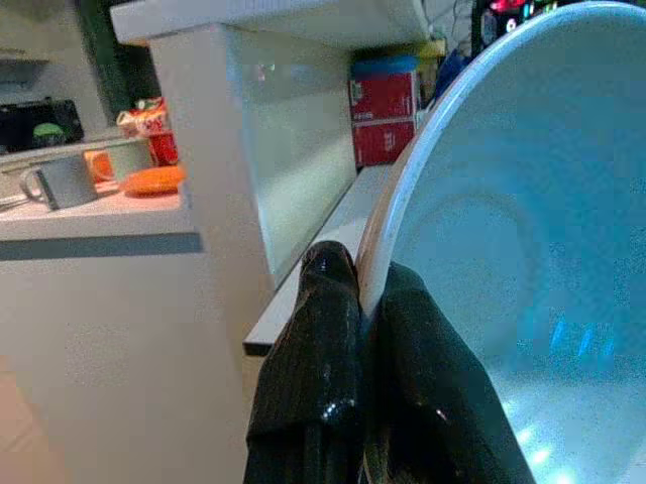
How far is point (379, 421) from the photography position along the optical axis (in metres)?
0.07

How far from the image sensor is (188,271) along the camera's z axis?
1.866ft

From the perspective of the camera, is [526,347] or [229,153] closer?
[526,347]

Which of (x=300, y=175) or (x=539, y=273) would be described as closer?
(x=539, y=273)

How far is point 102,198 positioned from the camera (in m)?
0.70

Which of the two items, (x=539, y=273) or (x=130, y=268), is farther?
(x=130, y=268)

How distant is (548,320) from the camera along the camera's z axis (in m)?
0.15

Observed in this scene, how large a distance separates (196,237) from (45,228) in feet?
0.86

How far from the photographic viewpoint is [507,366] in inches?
5.81

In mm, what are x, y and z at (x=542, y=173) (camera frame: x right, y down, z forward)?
(71, -22, 136)

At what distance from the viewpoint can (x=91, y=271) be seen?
2.094 feet

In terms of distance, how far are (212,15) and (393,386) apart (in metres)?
0.44

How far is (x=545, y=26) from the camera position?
0.08 metres

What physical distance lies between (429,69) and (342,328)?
112.5cm

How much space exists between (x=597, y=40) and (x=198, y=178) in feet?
1.47

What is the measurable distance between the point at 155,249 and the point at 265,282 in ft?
0.55

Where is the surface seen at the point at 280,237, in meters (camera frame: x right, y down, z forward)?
(-0.062, -0.003, 0.549)

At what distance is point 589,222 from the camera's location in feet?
0.47

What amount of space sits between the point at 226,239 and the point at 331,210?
1.057 ft

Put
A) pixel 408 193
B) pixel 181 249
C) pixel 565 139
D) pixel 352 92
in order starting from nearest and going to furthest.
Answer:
pixel 408 193 < pixel 565 139 < pixel 181 249 < pixel 352 92

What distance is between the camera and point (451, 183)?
0.12 meters

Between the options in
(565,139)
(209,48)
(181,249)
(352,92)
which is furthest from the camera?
(352,92)

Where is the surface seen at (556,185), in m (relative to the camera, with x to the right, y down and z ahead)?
(0.077, -0.018, 0.138)
